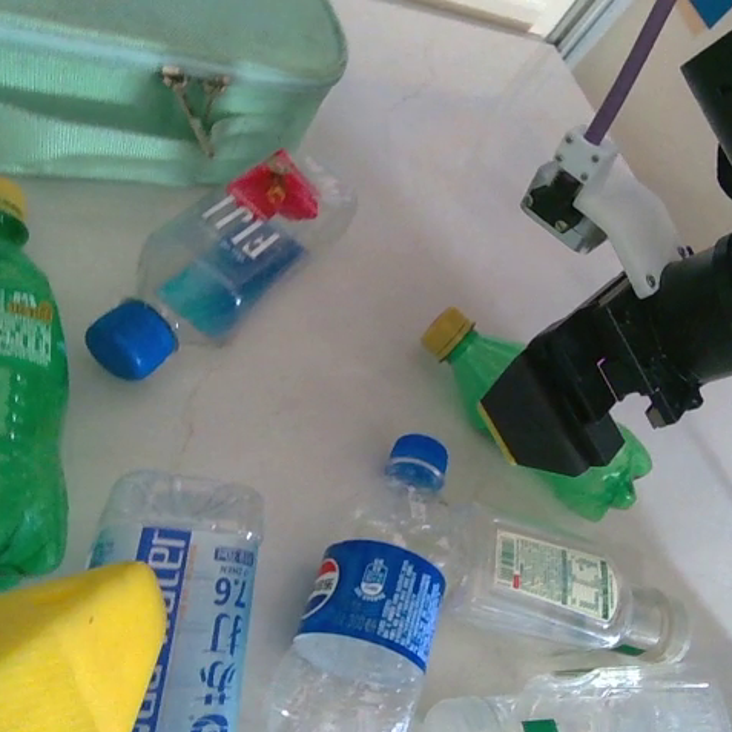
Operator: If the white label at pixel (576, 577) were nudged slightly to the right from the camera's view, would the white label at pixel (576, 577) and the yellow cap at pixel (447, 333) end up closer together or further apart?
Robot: Further apart
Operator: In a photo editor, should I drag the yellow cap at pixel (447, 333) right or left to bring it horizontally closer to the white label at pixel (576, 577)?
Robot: Right
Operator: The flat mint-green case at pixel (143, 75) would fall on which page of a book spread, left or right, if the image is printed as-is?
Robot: Left
